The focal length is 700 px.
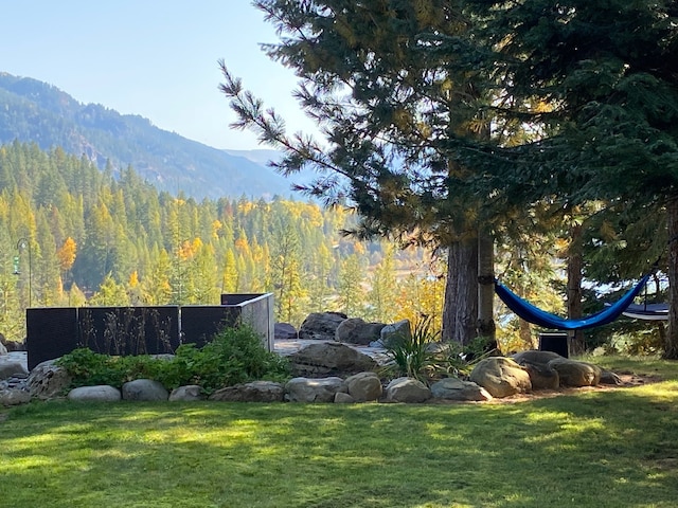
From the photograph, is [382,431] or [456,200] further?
[456,200]

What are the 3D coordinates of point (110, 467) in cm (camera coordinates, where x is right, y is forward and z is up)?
(-106, 323, -99)

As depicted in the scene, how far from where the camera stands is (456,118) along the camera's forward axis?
6.22m

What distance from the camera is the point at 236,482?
3.01 m

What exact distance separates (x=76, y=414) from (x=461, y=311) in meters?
4.40

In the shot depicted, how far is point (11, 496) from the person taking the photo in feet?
9.21

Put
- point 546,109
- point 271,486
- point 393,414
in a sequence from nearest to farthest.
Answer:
point 271,486, point 393,414, point 546,109

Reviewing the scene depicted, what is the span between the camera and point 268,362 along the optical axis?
5.67 m

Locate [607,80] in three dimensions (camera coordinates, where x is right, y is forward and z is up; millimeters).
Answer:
(1328, 3449, 856)

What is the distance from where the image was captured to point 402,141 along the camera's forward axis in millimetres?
6664

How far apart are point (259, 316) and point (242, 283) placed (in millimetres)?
46122

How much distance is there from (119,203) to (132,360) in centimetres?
6999

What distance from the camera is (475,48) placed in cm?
404

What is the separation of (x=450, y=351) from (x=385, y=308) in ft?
101

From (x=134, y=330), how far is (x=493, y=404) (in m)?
3.85

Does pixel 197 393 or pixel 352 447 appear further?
pixel 197 393

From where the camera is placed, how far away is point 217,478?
305 centimetres

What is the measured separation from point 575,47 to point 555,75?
0.27 m

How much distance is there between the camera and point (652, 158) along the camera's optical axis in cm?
280

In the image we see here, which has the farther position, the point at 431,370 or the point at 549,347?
the point at 549,347

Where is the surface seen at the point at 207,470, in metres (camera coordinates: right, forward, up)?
(-0.60, 3.18, -0.99)

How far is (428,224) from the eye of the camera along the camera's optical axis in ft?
21.9

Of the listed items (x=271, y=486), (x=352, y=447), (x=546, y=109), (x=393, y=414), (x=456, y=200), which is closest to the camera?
(x=271, y=486)
